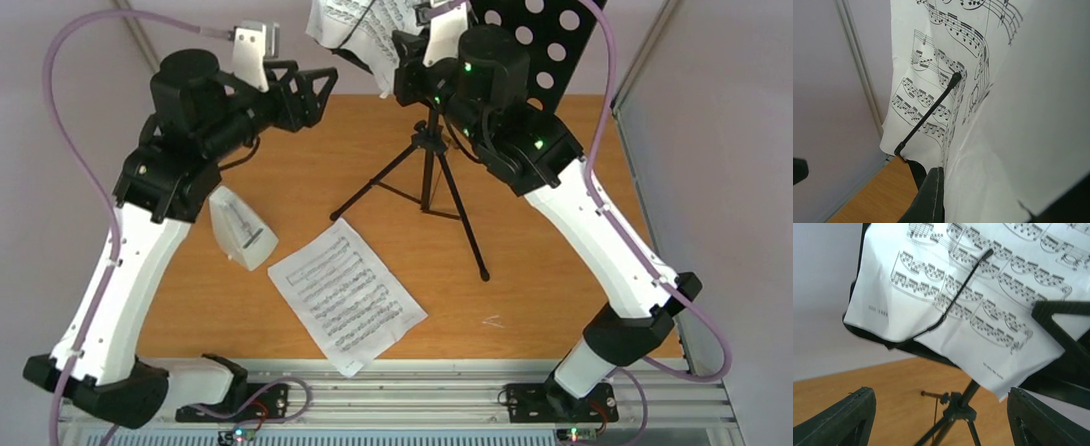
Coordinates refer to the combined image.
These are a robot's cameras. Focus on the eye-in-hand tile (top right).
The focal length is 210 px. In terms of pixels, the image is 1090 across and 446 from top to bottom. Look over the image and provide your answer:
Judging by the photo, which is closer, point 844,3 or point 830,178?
point 844,3

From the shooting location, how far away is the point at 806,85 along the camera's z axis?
608mm

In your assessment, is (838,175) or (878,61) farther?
(838,175)

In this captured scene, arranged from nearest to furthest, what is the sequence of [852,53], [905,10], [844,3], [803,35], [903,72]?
[905,10] → [903,72] → [803,35] → [844,3] → [852,53]

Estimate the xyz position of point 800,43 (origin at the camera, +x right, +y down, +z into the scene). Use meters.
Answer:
(-0.391, -0.187, 0.572)

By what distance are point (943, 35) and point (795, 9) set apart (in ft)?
2.009

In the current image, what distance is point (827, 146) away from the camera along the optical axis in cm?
70.0

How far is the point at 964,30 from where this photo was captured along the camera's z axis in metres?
0.112

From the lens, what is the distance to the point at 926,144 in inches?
7.18

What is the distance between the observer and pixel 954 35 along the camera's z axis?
12.2 centimetres

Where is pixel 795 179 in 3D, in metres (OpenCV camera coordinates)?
(-0.122, 0.057, 0.176)

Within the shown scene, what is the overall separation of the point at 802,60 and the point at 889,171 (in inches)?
18.98

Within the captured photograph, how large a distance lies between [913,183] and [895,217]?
0.131 m

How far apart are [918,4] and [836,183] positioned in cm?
77.8

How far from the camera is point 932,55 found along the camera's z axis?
156 millimetres

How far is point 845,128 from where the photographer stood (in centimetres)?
74.4

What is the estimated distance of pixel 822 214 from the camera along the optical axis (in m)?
0.722
